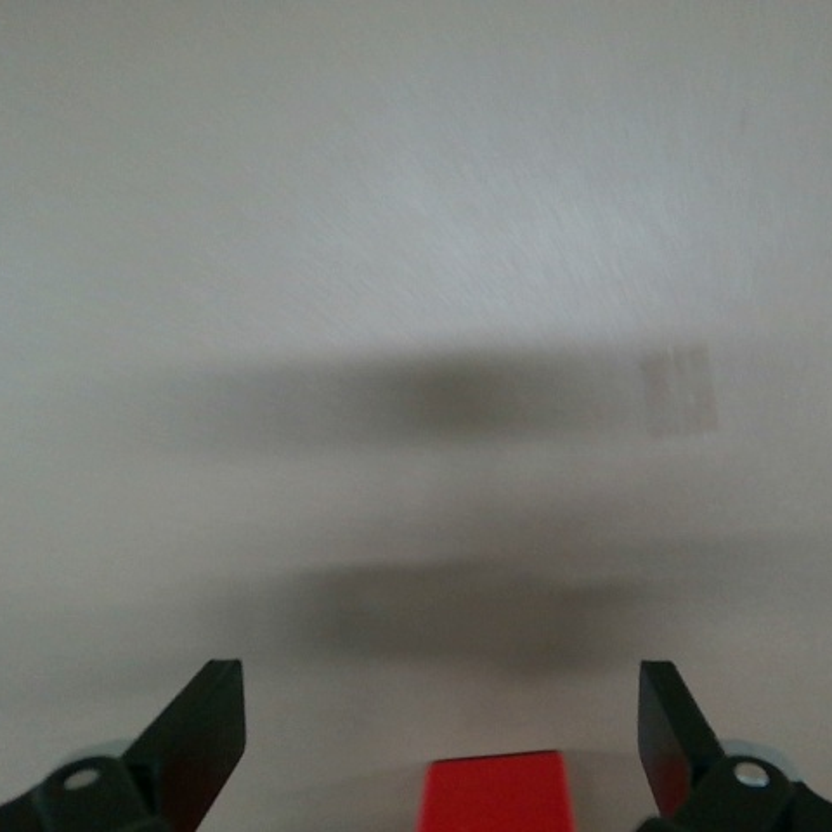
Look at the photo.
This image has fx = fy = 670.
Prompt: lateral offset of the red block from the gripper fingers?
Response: 1.8 cm right

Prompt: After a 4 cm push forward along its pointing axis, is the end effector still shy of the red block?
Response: Yes

